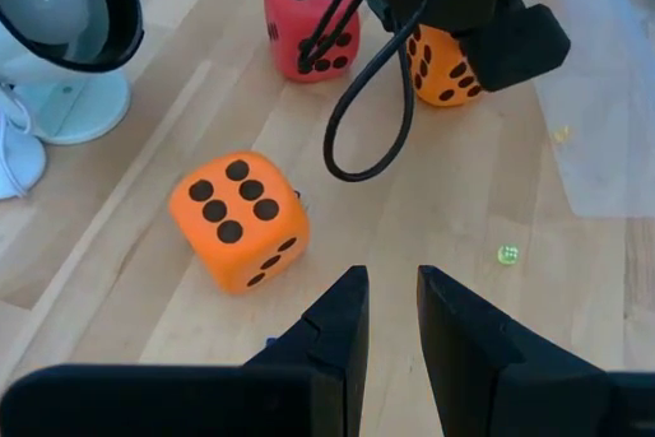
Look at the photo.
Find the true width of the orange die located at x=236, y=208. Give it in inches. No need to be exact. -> 3 inches.
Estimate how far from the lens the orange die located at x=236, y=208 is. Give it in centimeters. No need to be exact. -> 31 centimeters.
